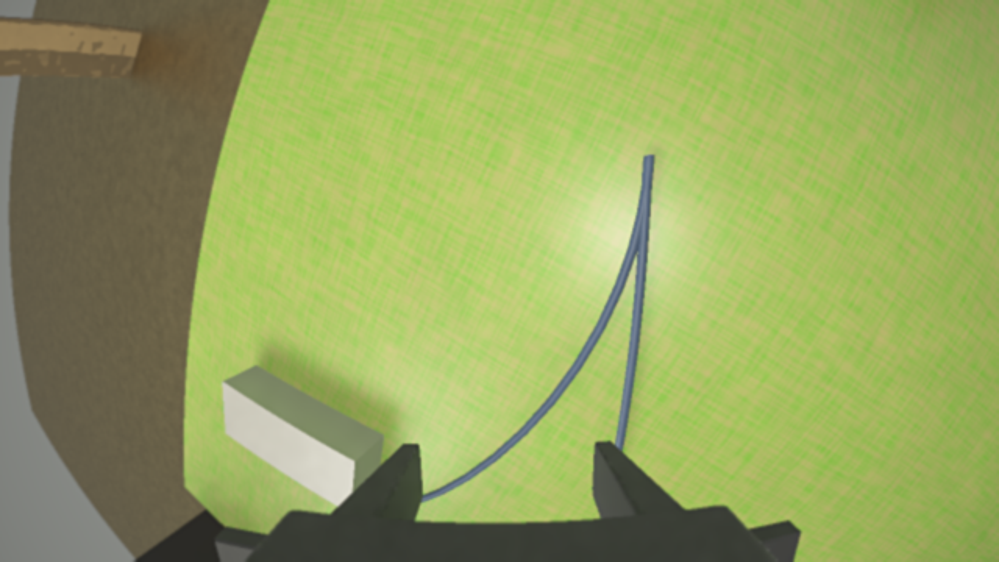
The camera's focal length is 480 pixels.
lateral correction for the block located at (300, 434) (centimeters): left: 15
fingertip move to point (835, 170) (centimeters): right: 17 / up: 11 / forward: 8
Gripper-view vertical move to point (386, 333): up
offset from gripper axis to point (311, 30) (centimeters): left: 14 / up: 22
